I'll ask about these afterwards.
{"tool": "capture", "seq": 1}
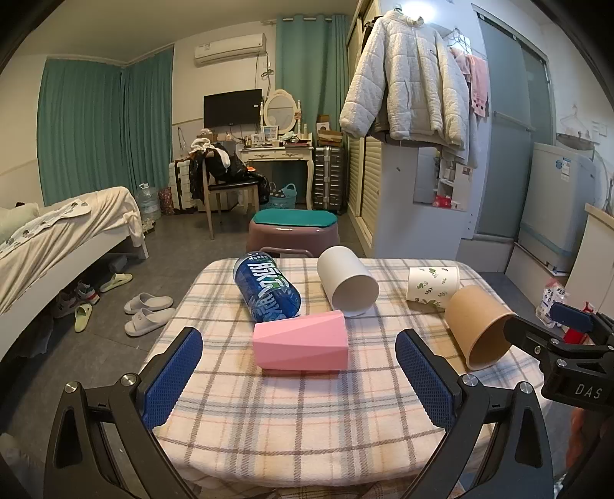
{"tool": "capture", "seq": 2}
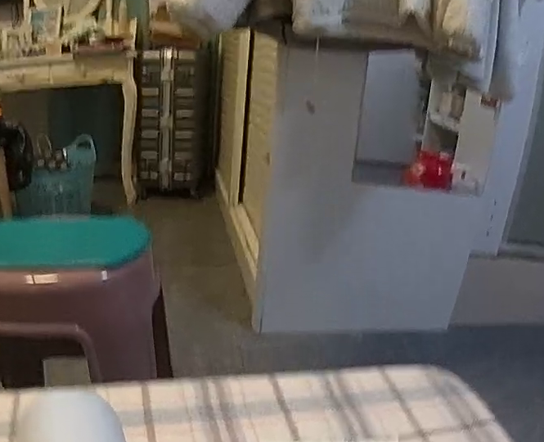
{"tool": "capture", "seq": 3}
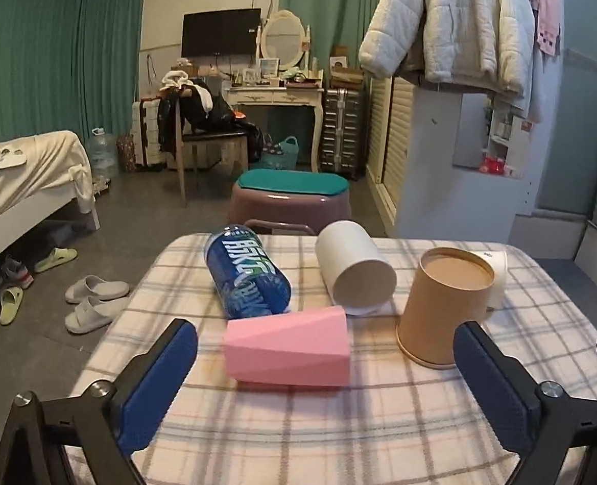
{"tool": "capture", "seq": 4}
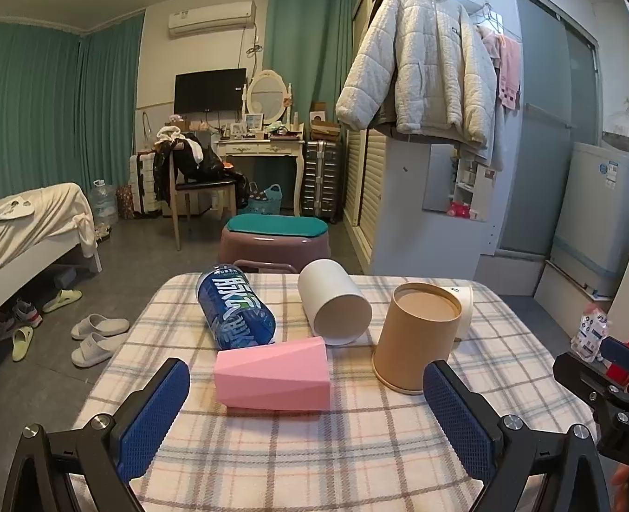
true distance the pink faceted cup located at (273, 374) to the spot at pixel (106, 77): 379.5 cm
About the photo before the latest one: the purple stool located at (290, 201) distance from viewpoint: 78.1 cm
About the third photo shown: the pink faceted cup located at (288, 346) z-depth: 22.0 cm
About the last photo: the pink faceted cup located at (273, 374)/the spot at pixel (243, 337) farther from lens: the spot at pixel (243, 337)
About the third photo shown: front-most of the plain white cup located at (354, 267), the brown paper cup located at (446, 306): the brown paper cup
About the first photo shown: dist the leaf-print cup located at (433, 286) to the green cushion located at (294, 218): 62.0 cm
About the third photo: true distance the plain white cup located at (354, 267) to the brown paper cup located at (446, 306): 9.7 cm
